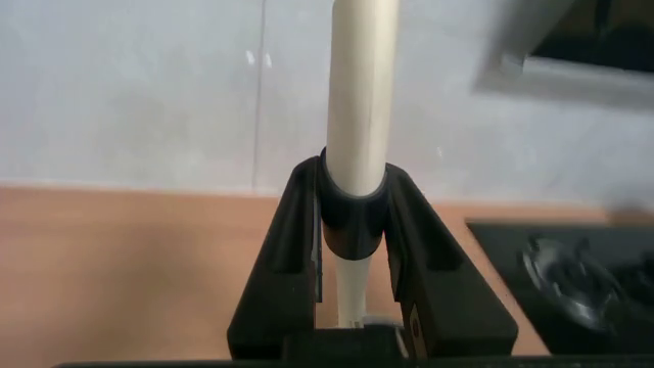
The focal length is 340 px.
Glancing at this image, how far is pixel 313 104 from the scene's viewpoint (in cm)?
66.9

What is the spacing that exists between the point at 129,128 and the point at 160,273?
29.0cm

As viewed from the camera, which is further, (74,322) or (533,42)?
(533,42)

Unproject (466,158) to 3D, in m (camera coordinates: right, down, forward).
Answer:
(0.351, -0.073, 0.841)

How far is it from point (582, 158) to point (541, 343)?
58.0cm

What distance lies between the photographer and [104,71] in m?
0.56

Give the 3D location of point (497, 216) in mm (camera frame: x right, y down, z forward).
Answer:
(467, 78, 914)

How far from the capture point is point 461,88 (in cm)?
70.4

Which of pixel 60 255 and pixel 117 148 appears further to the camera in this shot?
pixel 117 148

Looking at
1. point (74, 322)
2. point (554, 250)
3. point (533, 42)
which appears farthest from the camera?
point (554, 250)

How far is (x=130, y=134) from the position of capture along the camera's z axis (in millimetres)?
645

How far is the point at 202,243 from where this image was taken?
0.62m

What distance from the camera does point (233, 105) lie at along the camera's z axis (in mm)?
643

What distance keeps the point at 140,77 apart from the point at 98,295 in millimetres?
368

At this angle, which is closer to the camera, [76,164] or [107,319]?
[107,319]

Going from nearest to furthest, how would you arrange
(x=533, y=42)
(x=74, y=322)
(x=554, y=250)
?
(x=74, y=322) → (x=533, y=42) → (x=554, y=250)

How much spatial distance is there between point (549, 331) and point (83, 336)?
79.3 centimetres

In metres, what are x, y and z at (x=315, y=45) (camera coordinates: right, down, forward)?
(-0.022, -0.254, 0.594)

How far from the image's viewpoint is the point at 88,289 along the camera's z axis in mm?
504

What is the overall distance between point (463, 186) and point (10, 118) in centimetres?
99.7

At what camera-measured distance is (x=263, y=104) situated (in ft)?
2.14

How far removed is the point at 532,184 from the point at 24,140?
3.995 feet

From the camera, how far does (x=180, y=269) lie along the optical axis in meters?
0.57
